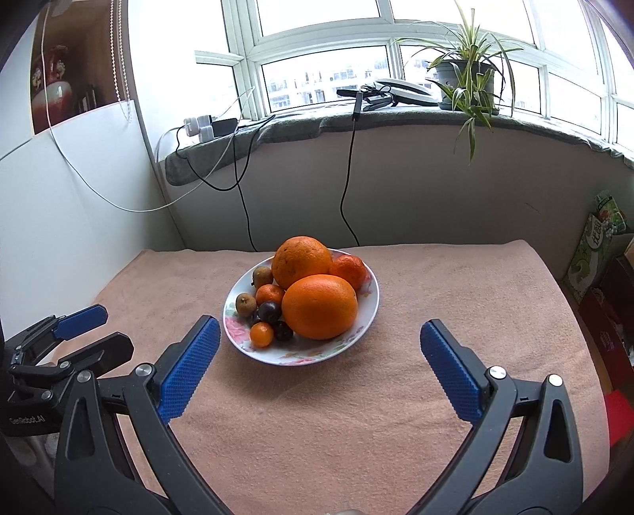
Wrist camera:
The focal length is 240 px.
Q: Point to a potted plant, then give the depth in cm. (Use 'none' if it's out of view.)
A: column 464, row 79, 26.4 cm
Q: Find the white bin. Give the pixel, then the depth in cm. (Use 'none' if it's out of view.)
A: none
